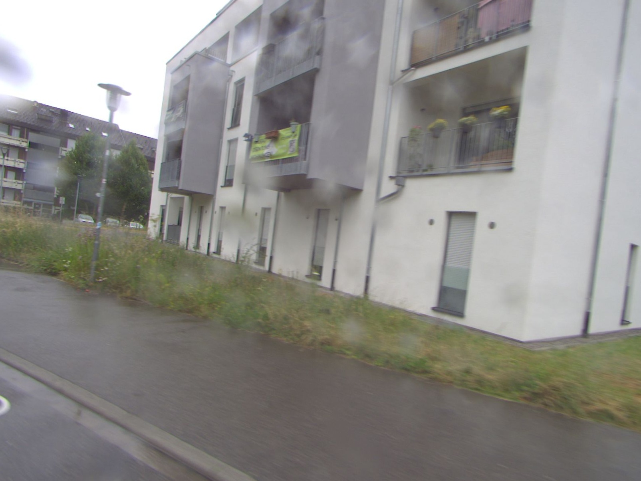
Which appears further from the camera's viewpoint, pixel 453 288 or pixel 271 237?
pixel 271 237

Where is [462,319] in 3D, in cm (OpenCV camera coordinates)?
(330, 176, 901)

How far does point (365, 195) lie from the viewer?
1204 cm

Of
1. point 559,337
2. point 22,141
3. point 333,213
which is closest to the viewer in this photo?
point 559,337

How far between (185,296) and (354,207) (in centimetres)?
631

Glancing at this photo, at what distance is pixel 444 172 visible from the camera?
1013cm

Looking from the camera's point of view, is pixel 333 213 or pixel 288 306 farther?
pixel 333 213

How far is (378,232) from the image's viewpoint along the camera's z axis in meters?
11.5

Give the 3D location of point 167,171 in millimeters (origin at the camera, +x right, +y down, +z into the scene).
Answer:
(-8428, -3632, 22191)

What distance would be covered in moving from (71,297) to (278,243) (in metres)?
8.95

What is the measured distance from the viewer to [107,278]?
861 centimetres

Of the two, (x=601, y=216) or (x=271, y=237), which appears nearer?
(x=601, y=216)

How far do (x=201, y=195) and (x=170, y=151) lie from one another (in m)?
3.08

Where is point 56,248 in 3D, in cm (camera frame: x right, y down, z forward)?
(-706, 21, 1080)

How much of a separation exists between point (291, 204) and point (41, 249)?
26.2ft

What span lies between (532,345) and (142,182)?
58.9 metres

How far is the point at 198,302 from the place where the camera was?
25.4ft

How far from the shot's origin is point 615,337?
10.5 metres

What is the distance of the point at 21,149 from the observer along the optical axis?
54962mm

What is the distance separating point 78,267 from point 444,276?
8659 millimetres

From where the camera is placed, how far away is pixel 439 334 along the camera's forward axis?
23.2 ft

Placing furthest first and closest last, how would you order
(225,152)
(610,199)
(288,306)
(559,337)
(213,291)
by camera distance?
(225,152) → (610,199) → (559,337) → (213,291) → (288,306)

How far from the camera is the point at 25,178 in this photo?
55.5m
